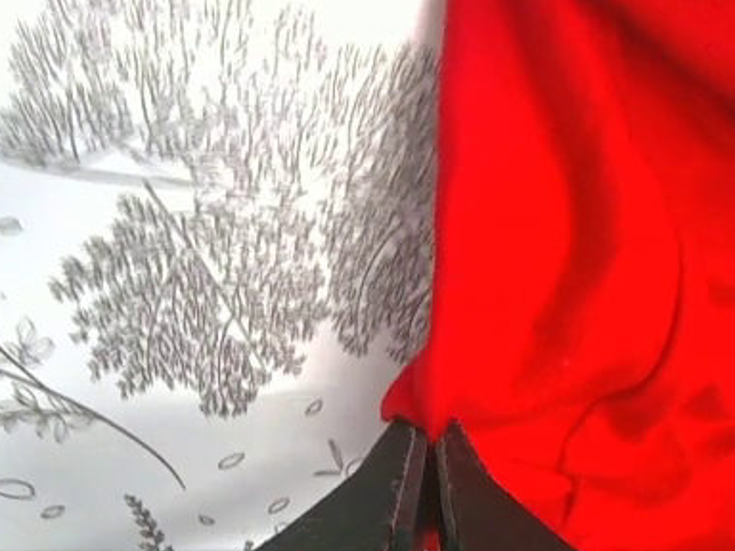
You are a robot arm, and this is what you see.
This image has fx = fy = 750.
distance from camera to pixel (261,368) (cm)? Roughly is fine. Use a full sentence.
The camera sees pixel (261,368) at a depth of 16cm.
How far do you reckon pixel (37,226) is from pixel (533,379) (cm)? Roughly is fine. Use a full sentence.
A string stretched from pixel (37,226) to pixel (533,379) would measure 11cm.
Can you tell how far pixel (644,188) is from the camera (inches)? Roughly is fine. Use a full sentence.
In camera coordinates, pixel (644,188) has a depth of 7in.
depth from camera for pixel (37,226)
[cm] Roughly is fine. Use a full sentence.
Pixel (37,226) has a depth from the camera of 15cm.
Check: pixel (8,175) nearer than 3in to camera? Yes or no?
no
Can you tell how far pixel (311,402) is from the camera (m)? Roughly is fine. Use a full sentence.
Looking through the camera, pixel (311,402) is about 0.17m away.
